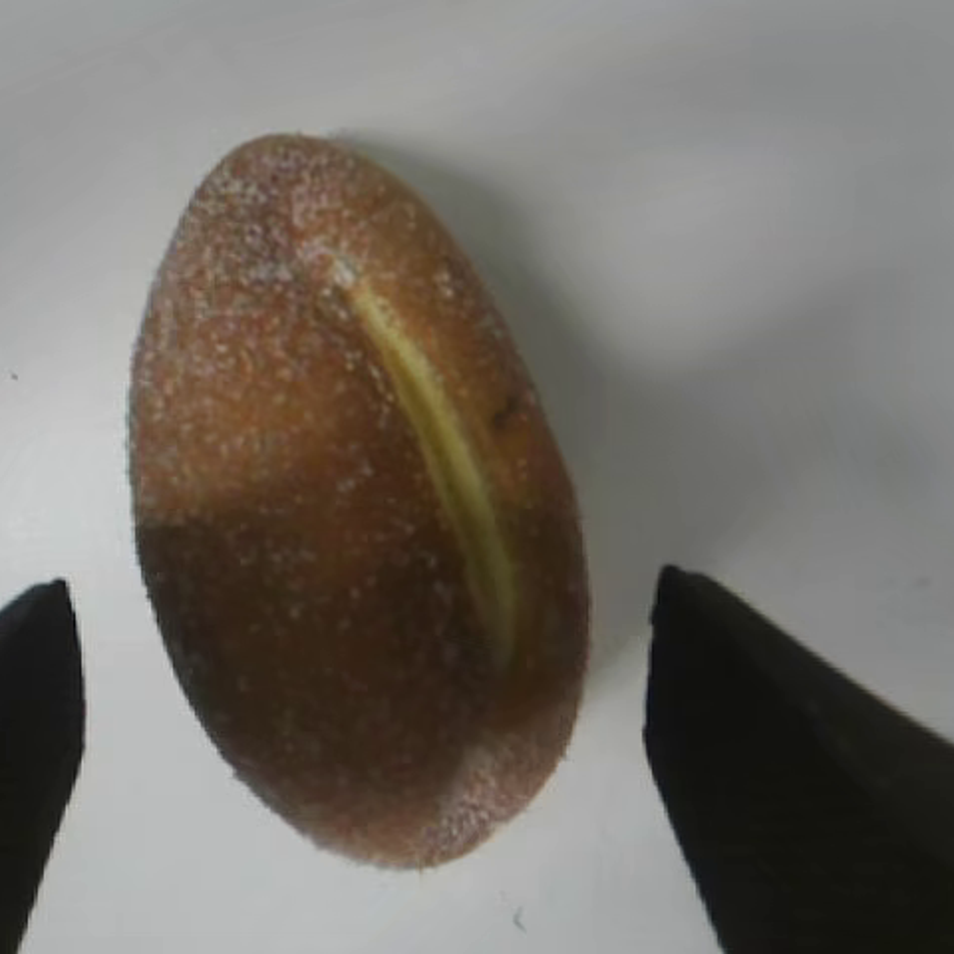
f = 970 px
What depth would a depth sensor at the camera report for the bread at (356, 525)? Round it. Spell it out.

Twelve centimetres.

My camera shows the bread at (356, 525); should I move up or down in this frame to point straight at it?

Up.

